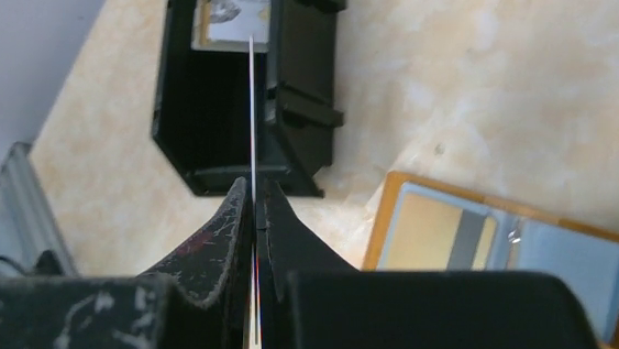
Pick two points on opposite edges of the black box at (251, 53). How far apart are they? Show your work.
Actual size ~ 12.9 cm
Edges: (162, 51), (333, 56)
Size in pixels = sqrt((333 - 162)**2 + (56 - 51)**2) = 171 px
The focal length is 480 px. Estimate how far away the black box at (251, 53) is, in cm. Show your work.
Distance from the camera = focal length * actual size / size in pixels = 480 * 12.9 / 171 = 36.2 cm
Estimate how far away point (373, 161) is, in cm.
31.6
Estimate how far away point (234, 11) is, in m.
0.349
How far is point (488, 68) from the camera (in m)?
0.279
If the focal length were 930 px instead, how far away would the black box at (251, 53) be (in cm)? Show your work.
Distance from the camera = focal length * actual size / size in pixels = 930 * 12.9 / 171 = 70.2 cm
